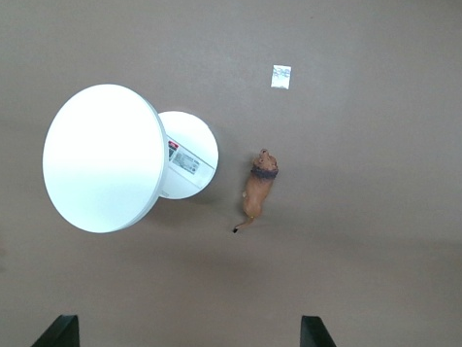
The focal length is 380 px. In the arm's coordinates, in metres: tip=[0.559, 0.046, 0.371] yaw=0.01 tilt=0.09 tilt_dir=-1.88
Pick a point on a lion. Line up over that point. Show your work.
Lion: pixel (257, 191)
Going straight down, the gripper lands at: (215, 179)
Error right in the picture ≈ 0.057 m
Error up in the picture ≈ -0.009 m
Picture right, in the arm's axes = (cos(yaw), sin(yaw)) = (cos(0.01), sin(0.01)) = (1.000, 0.010)
Picture up, in the arm's axes = (-sin(yaw), cos(yaw)) = (-0.010, 1.000)
Move = error right × picture right + error up × picture up = 0.057 × (1.000, 0.010) + (-0.009) × (-0.010, 1.000) = (0.057, -0.008) m
New position = tip + move = (0.559, 0.046) + (0.057, -0.008) = (0.616, 0.038) m
Length of the move = √(0.057² + (-0.008)²) = 0.058 m
Lined up before the move (within 0.02 m)? 0.058 ≥ 0.02, so no
